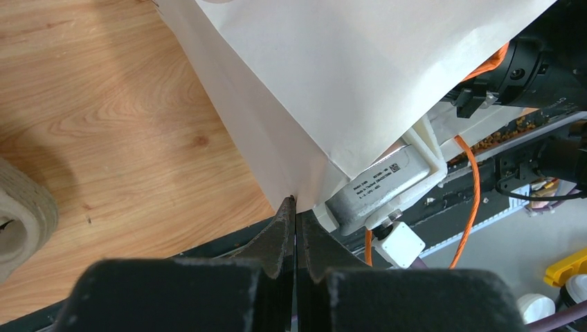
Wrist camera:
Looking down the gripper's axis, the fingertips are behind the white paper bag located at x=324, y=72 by 1.3 centimetres.
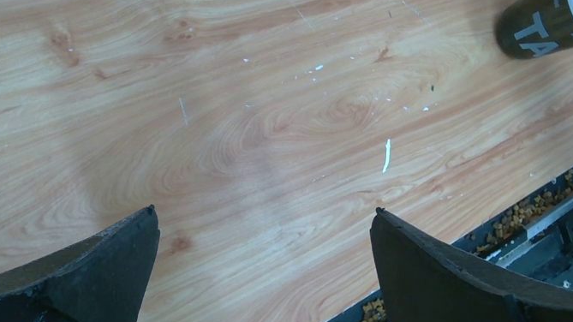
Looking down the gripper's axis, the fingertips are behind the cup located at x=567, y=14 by 25.3 centimetres.
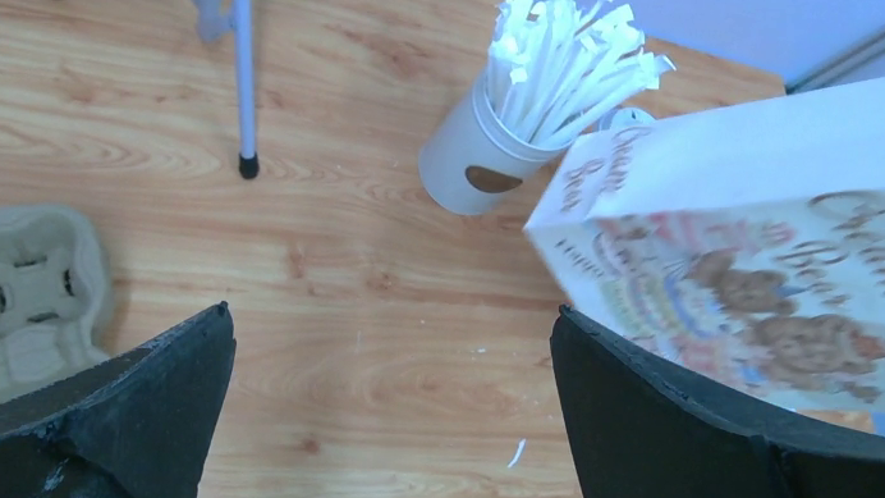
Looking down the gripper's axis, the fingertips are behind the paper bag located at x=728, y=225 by 12.5 centimetres.
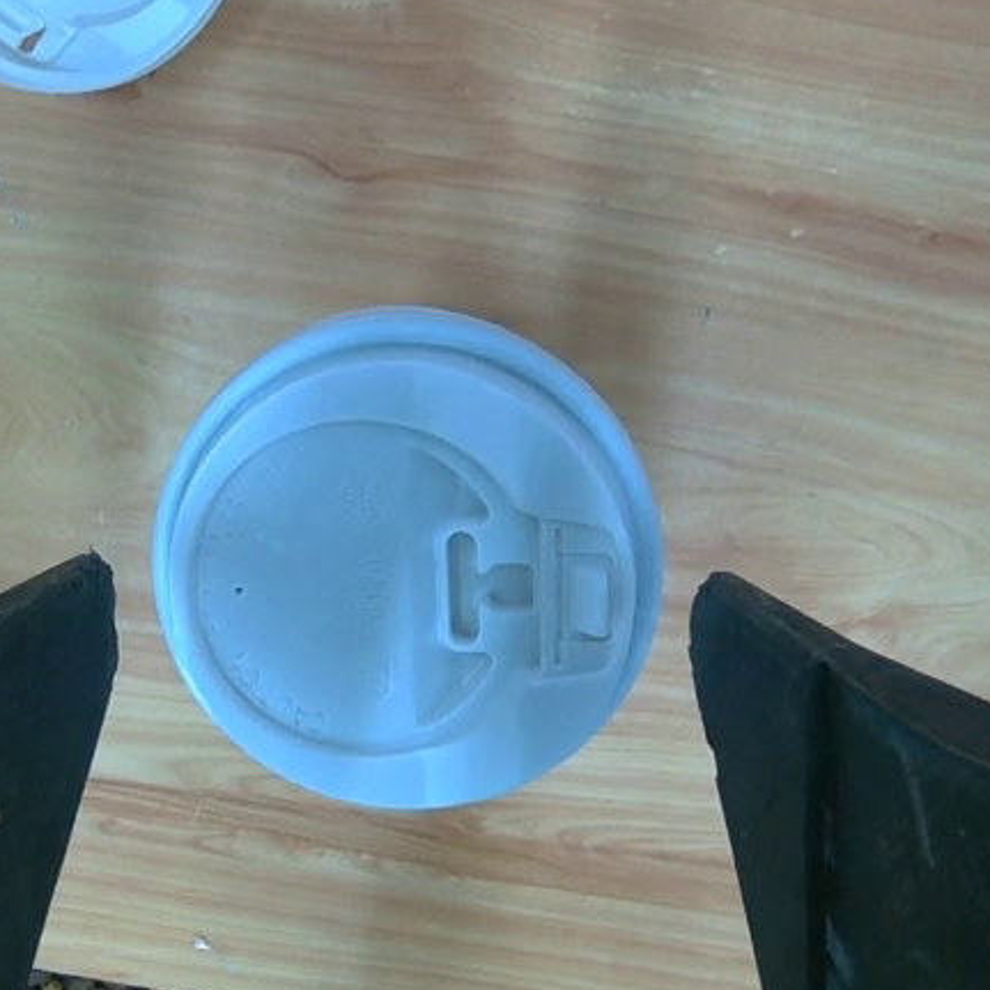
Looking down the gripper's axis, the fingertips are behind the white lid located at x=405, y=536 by 1.3 centimetres.
